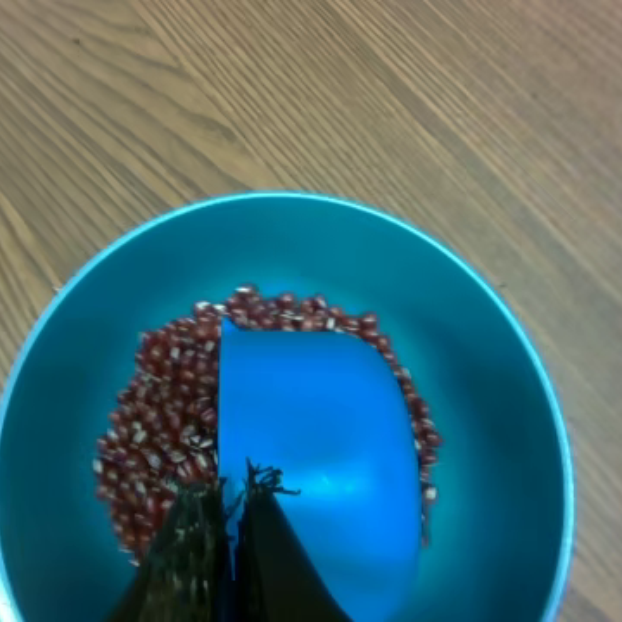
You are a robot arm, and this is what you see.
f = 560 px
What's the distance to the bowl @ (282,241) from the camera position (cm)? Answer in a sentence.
The depth of the bowl @ (282,241) is 19.9 cm.
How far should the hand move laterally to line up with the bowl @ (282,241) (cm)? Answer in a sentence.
The lateral move that lines the hand up with the bowl @ (282,241) is 1.4 cm to the right.
